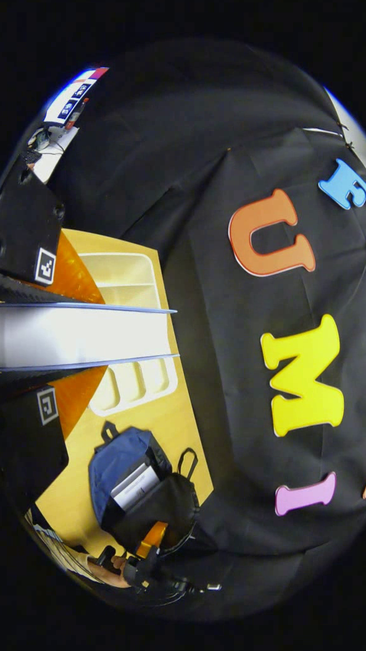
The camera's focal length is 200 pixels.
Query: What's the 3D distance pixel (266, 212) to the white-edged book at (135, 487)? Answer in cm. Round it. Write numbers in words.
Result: ninety-two centimetres
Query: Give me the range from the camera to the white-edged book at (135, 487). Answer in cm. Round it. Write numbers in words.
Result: thirty-six centimetres
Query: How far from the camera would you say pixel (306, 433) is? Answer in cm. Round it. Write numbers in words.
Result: forty-three centimetres
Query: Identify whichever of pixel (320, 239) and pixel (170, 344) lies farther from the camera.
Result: pixel (170, 344)
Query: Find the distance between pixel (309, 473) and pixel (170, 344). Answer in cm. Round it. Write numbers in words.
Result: seventy-seven centimetres
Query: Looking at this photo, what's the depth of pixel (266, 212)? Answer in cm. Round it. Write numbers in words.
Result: fifty-two centimetres
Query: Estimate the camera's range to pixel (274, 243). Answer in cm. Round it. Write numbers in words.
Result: fifty-one centimetres
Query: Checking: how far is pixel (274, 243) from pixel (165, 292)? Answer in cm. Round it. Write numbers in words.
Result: fifty centimetres
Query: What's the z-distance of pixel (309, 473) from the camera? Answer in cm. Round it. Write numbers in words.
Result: thirty-seven centimetres
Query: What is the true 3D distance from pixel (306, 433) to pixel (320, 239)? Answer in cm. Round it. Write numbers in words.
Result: sixty centimetres
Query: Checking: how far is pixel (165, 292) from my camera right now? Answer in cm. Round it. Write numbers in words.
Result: seventy-eight centimetres
